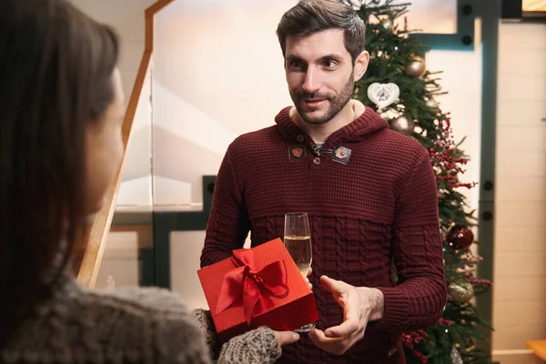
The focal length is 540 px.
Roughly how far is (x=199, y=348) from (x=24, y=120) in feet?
1.03

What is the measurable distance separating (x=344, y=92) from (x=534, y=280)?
304 cm

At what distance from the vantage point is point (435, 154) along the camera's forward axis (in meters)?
2.74

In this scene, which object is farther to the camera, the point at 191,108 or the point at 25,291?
the point at 191,108

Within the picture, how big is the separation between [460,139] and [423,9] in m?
0.91

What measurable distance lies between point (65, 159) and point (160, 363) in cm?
24

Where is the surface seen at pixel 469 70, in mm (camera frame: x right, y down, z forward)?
(1330, -756, 3686)

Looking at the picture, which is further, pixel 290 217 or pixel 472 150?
pixel 472 150

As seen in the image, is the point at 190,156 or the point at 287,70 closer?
the point at 287,70

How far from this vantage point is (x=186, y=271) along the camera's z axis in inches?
150

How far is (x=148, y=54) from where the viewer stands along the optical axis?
11.4ft

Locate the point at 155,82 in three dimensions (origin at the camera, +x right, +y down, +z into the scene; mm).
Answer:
(-807, -683, 3723)

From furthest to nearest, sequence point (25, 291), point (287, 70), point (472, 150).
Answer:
point (472, 150), point (287, 70), point (25, 291)

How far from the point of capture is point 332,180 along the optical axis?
1.54 meters

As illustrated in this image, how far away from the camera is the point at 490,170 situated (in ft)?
12.2

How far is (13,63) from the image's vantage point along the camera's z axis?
559mm

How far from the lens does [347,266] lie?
150cm

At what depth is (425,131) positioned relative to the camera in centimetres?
323

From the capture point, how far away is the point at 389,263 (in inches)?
61.7

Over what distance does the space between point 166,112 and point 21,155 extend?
3244 mm

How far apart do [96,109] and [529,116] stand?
12.5 feet

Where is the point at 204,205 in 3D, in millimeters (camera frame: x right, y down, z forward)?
(-476, 161, 3768)

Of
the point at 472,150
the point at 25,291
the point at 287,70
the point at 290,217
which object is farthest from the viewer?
the point at 472,150
